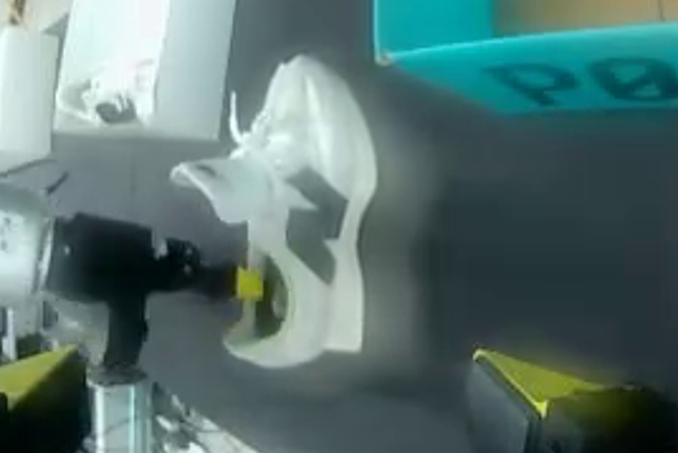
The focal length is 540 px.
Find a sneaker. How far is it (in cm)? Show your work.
Location: (297, 178)
Endpoints: (258, 116), (336, 351)
Apparent size = sqrt((336 - 258)**2 + (351 - 116)**2) = 248 px
Actual size ~ 22.8 cm
Distance from the camera = focal length * actual size / apparent size = 540 * 22.8 / 248 = 49.6 cm
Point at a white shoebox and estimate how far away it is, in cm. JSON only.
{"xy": [140, 34], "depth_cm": 71.2}
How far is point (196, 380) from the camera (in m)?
0.663
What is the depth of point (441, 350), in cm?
41.0
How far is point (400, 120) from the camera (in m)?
0.464
